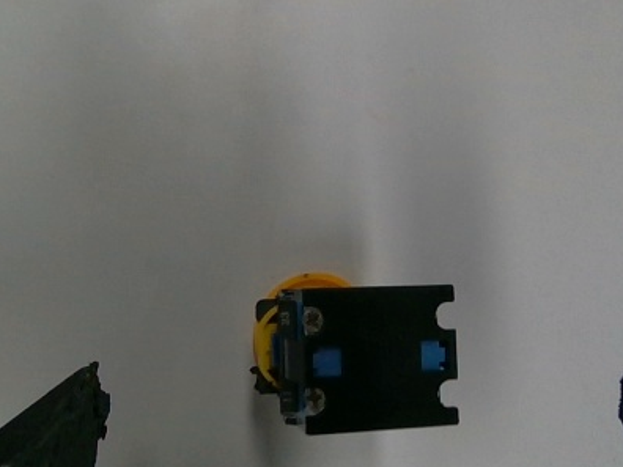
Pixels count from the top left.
> gripper aperture needed for the yellow button?
Something like 28 mm.
> Could you estimate how far the yellow button is from the camera?
Its depth is about 123 mm.
